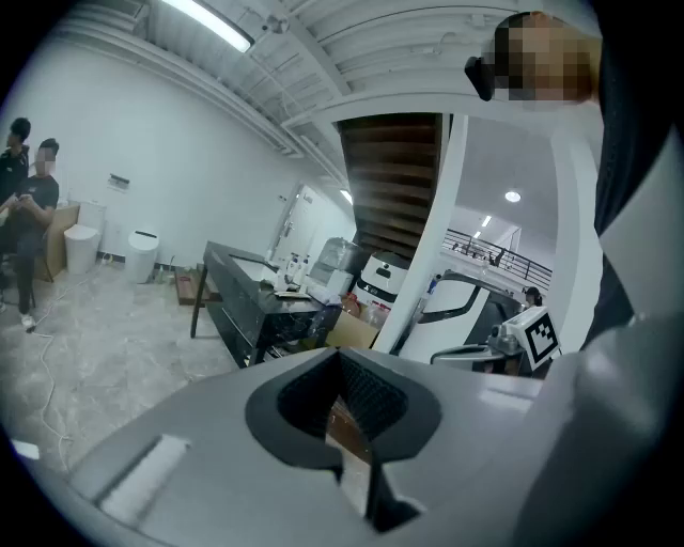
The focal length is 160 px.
<question>What's the depth to the surface at 242,252, in m?</question>
<answer>1.18</answer>
<question>What's the camera depth reading for the surface at 371,261, in m?</question>
<answer>1.93</answer>
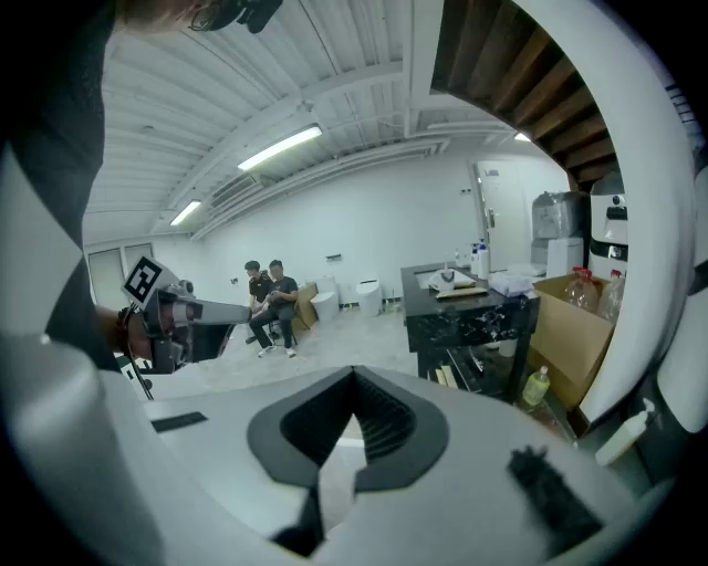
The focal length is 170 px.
<question>What's the depth to the surface at 236,231, in m?</question>
<answer>3.44</answer>
<question>What's the camera depth reading for the surface at 290,174, in m?</question>
<answer>2.86</answer>
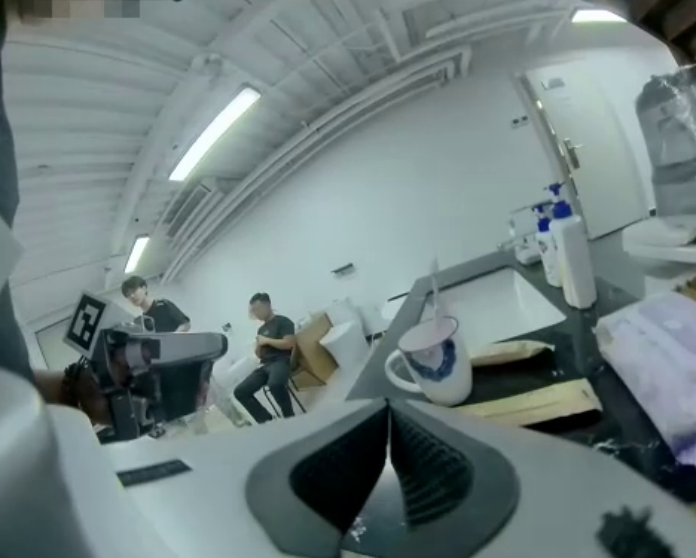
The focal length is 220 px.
<question>What's the depth to the surface at 277,371, in m?</question>
<answer>1.94</answer>
<question>What's the camera depth reading for the surface at 537,268, in m?</question>
<answer>0.47</answer>
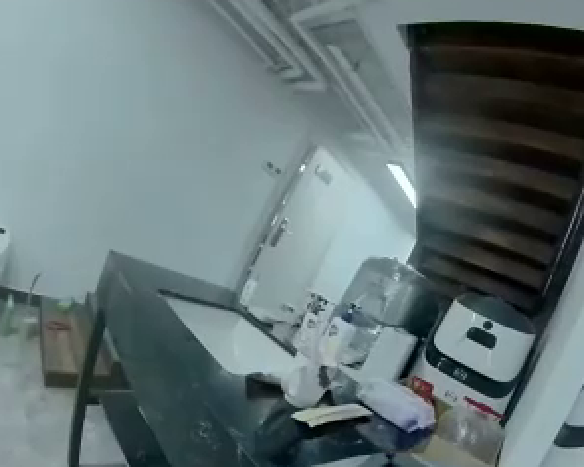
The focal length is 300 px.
<question>What's the depth to the surface at 456,378, in m?</question>
<answer>1.26</answer>
<question>What's the camera depth reading for the surface at 173,119, in m?</question>
<answer>2.53</answer>
